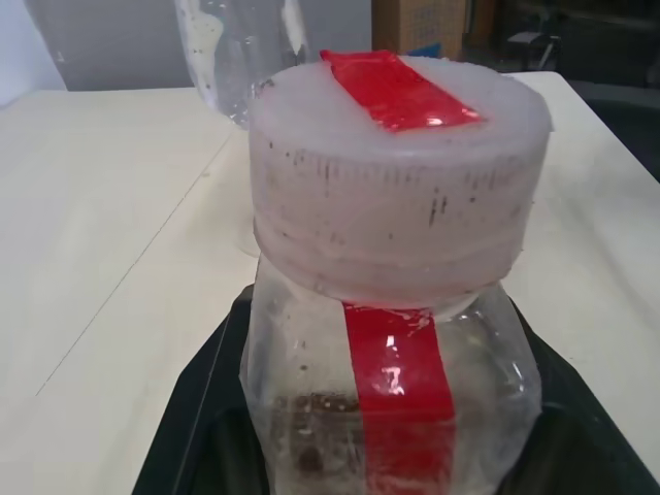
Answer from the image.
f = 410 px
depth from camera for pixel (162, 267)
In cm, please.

I'd estimate 29.1 centimetres.

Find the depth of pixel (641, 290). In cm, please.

Pixel (641, 290) sits about 23.8 centimetres away.

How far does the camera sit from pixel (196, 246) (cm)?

About 30.7 centimetres from the camera.

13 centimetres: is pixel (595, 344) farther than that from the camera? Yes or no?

Yes

